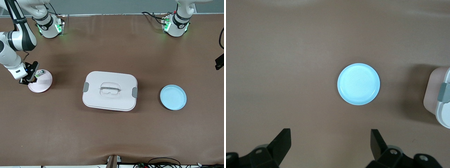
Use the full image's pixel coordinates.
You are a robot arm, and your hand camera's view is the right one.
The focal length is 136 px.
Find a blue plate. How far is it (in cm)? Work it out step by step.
Pixel: (359, 83)
Endpoints: (337, 84), (380, 84)
Apparent size = 380 - 337 = 43 px
Real size ≈ 18.9 cm
Distance = focal length × real size / apparent size = 136 × 18.9 / 43 = 59.8 cm
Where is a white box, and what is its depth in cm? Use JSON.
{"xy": [439, 102], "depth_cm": 45.6}
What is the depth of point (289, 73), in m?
0.631
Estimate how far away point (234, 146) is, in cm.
69.8
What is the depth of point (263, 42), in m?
0.620
